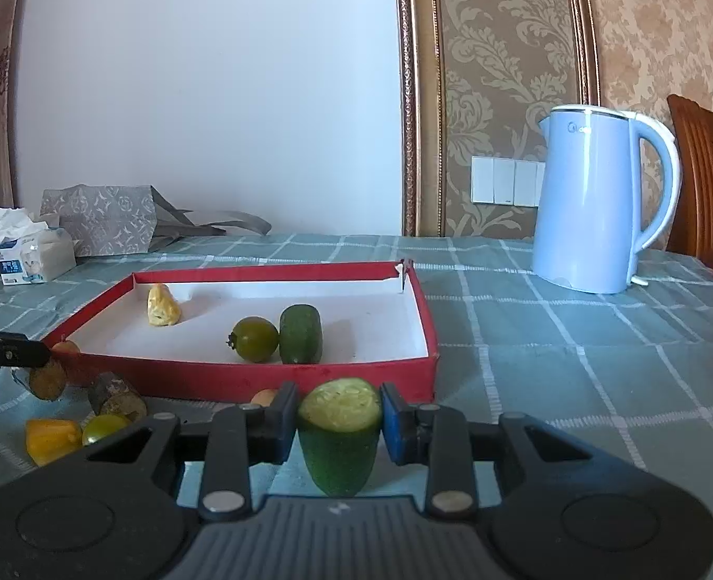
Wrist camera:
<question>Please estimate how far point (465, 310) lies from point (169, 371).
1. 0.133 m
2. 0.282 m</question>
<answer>2. 0.282 m</answer>
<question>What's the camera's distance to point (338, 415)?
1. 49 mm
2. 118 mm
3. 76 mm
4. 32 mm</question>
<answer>2. 118 mm</answer>
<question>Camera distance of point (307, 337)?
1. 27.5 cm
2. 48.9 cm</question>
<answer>1. 27.5 cm</answer>
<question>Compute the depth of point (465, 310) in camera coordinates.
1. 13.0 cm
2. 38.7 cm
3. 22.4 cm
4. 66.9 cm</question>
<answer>2. 38.7 cm</answer>
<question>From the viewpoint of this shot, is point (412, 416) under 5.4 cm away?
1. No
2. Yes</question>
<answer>1. No</answer>
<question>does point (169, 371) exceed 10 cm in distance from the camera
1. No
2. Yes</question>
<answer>2. Yes</answer>
